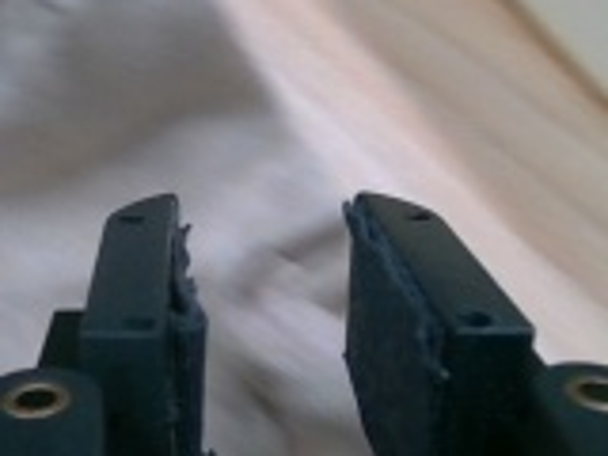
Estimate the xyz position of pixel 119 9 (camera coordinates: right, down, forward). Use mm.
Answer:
(-31, -36, 134)

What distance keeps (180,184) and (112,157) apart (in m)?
0.015

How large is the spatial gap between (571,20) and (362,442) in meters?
0.114

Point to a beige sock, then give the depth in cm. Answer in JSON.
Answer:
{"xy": [58, 150], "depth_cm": 14.2}

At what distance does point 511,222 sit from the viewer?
0.579 ft

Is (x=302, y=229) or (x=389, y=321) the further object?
(x=302, y=229)

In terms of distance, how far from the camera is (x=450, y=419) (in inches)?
3.06

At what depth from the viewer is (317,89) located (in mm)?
187

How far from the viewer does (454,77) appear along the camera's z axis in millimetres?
195

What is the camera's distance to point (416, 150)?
18.2cm

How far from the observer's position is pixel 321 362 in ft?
0.450

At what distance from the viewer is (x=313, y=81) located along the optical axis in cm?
18.8

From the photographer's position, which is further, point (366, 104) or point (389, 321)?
point (366, 104)

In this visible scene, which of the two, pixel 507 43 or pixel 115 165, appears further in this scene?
pixel 507 43

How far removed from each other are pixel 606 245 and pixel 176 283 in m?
0.117

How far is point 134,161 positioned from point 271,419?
0.057 meters

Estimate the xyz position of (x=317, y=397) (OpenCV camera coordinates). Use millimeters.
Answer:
(2, 26, 131)

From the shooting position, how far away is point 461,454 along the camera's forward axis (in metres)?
0.079
